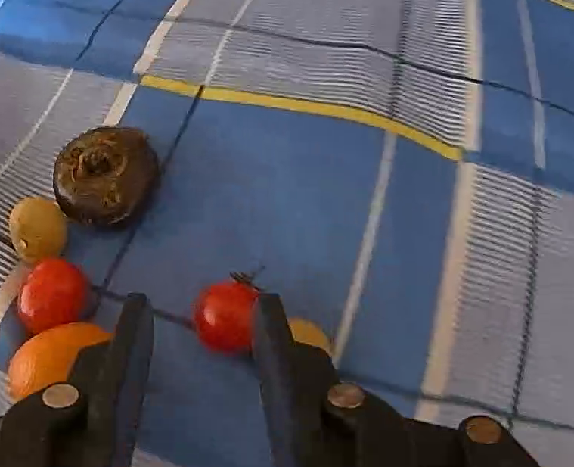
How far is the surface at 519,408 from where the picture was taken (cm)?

Around 15.6 cm.

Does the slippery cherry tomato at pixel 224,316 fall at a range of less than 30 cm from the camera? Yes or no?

Yes

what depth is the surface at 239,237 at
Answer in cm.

Looks like 18.8 cm.

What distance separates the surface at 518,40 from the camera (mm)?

Somewhere near 234 mm.

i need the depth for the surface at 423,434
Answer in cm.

8.0 cm.

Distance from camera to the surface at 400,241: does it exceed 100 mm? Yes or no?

Yes

